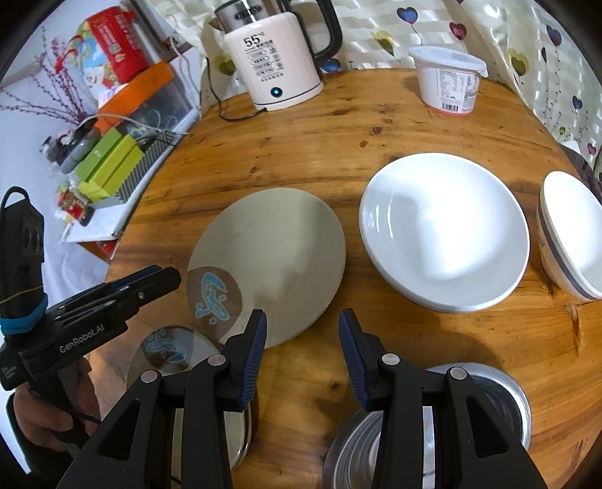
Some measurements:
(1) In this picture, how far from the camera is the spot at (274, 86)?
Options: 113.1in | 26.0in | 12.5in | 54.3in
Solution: 12.5in
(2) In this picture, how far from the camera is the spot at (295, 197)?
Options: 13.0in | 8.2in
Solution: 8.2in
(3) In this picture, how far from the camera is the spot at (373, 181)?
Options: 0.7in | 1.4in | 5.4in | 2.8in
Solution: 5.4in
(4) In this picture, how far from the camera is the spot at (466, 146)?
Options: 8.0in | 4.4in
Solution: 8.0in
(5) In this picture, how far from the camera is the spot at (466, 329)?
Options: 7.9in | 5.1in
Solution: 5.1in
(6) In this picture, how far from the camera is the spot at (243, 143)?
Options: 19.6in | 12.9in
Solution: 12.9in
